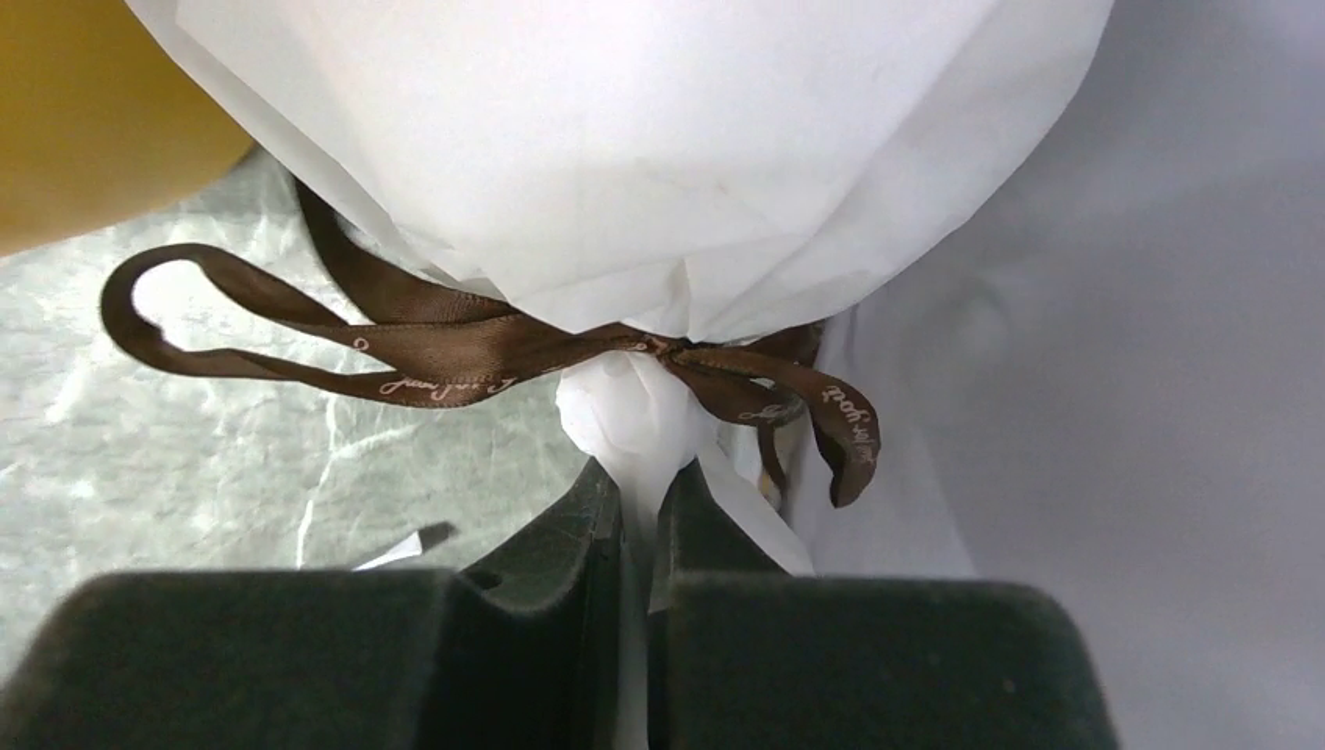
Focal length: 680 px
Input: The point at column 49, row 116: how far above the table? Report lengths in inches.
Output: 2.6 inches
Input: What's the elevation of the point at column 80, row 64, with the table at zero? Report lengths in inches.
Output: 2.6 inches
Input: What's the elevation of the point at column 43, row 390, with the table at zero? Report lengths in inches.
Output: 0.0 inches
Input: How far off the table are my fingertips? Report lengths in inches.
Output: 2.7 inches
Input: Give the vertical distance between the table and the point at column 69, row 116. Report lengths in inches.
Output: 2.5 inches
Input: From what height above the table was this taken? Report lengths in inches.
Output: 7.6 inches
